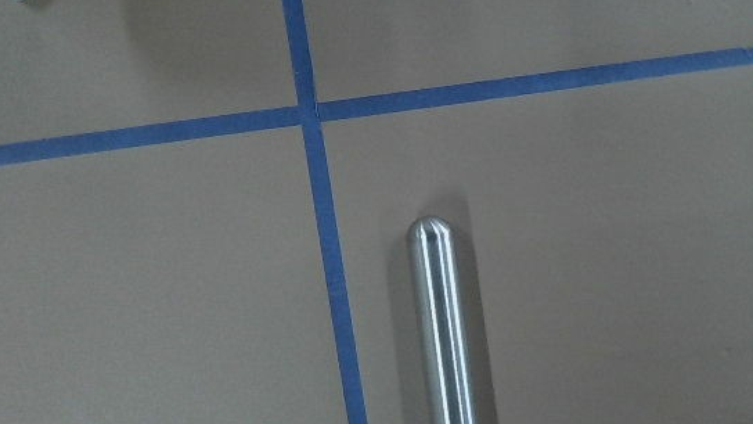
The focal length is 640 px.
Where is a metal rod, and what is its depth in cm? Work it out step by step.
Location: (432, 257)
Opposite edges: (429, 386), (469, 381)
Size in the image = sqrt((469 - 429)^2 + (386 - 381)^2) = 40 px
Actual size: about 2.1 cm
Distance = focal length * actual size / size in the image = 640 * 2.1 / 40 = 33.6 cm
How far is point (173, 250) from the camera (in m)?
0.323
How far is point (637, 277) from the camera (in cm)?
34.7
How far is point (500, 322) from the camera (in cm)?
34.2
